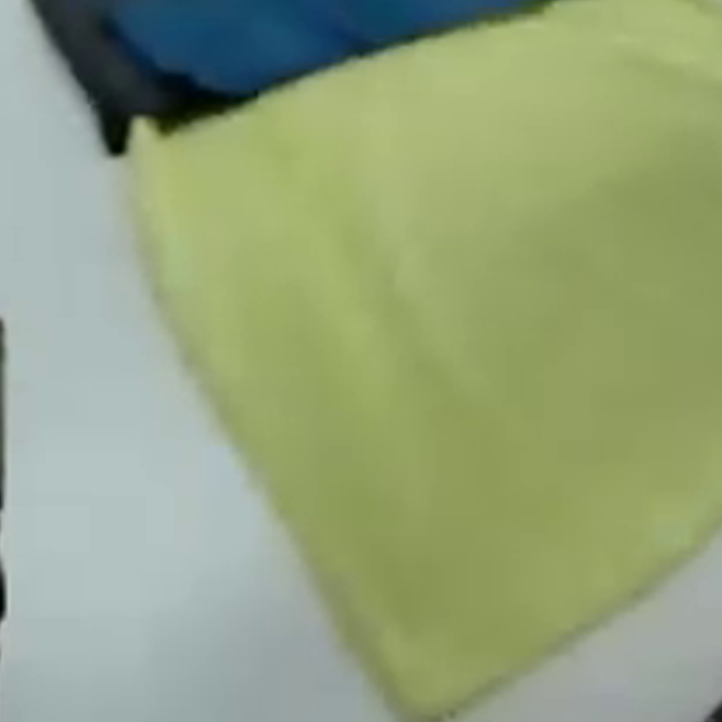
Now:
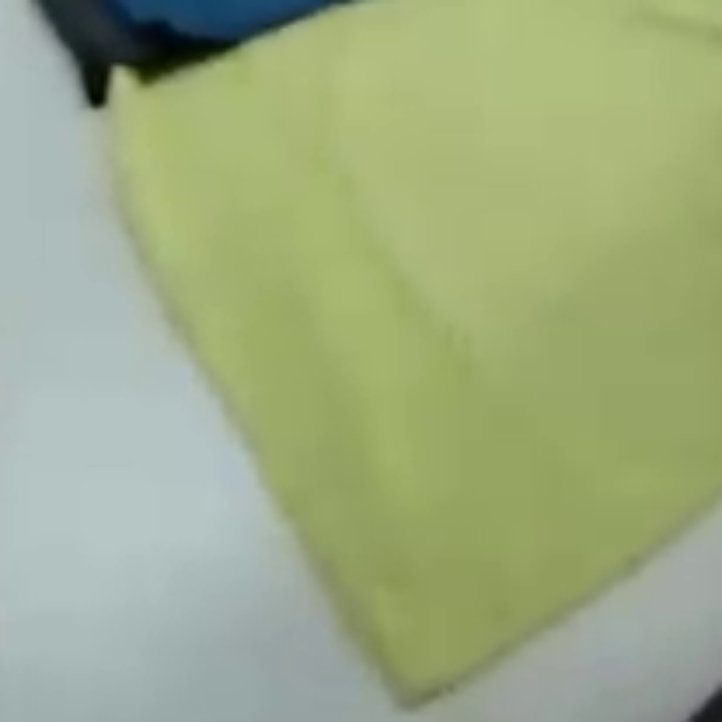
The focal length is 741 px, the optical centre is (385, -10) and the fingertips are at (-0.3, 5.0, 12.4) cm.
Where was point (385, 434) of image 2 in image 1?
[392, 468]
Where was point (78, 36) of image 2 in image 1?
[98, 82]
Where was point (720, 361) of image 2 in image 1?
[716, 405]
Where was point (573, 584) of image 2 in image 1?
[572, 613]
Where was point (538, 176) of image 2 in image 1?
[548, 229]
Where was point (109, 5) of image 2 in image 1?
[130, 52]
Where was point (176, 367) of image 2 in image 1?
[191, 409]
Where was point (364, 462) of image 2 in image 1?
[370, 490]
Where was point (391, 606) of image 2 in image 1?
[396, 628]
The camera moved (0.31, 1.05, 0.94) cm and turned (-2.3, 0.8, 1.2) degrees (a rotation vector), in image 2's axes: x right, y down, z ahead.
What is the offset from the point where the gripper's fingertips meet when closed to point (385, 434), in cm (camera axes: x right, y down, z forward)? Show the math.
In image 1: (392, 468)
Lens distortion: too large to triangulate
Estimated depth ≈ 18.6 cm
Right of the camera ≈ 0.0 cm
Down from the camera ≈ 12.8 cm
From the fingertips = (right, down, depth) - fingertips = (0.0, 12.8, 18.6) - (-0.3, 5.0, 12.4) = (0.3, 7.8, 6.2) cm
Would closing now pinch that exact spot? no
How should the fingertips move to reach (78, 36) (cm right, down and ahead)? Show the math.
In image 1: (98, 82)
Lens distortion: too large to triangulate
Estimated depth ≈ 30.3 cm
Right of the camera ≈ -13.4 cm
Down from the camera ≈ 2.0 cm
From the fingertips = (right, down, depth) - fingertips = (-13.4, 2.0, 30.3) - (-0.3, 5.0, 12.4) = (-13.1, -3.0, 17.9) cm
Would closing now pinch that exact spot? no
